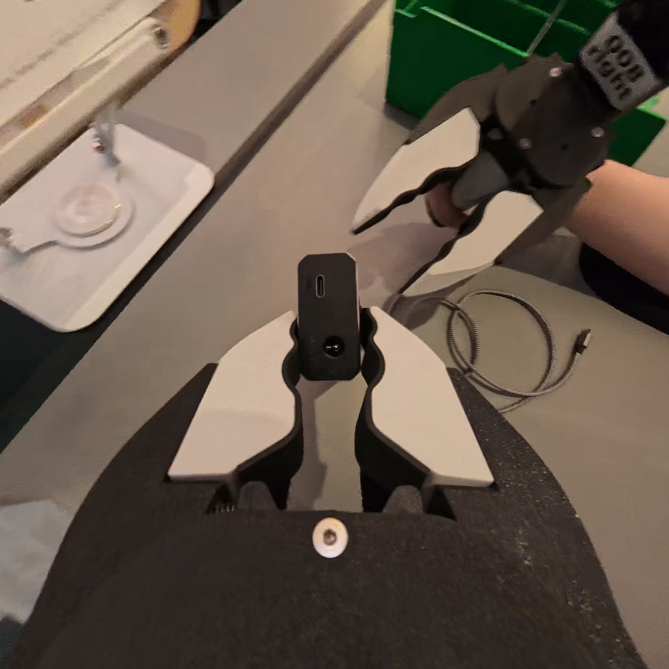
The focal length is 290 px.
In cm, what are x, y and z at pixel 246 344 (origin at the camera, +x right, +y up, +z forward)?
(-3.1, -0.3, 10.2)

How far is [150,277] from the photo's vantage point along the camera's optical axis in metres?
0.293

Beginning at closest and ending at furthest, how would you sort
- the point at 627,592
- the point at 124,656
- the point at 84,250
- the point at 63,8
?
1. the point at 124,656
2. the point at 63,8
3. the point at 627,592
4. the point at 84,250

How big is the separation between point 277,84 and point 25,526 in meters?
0.506

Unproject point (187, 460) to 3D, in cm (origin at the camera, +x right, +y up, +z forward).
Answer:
(-3.3, -2.8, 6.5)

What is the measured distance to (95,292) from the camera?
0.915ft

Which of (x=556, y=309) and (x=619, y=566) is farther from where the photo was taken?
(x=556, y=309)

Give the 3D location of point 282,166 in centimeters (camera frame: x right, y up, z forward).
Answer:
(-6.2, 19.8, 34.1)

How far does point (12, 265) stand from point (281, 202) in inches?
10.61

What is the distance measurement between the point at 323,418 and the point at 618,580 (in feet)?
0.881

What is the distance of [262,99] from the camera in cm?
37.1

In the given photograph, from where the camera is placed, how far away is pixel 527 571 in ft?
0.152

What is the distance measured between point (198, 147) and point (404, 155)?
0.961 ft

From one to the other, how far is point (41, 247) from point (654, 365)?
62.4cm

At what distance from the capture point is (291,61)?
0.395 meters

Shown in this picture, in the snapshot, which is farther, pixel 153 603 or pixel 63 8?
pixel 63 8

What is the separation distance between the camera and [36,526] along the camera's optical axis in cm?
19.2

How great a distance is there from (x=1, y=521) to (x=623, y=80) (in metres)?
0.429

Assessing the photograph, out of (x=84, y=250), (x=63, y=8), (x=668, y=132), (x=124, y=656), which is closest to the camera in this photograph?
(x=124, y=656)

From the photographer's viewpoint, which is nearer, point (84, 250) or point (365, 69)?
point (84, 250)

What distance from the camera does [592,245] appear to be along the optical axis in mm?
280

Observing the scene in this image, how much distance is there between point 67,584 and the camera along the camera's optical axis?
0.047m

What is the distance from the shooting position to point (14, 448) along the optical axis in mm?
240
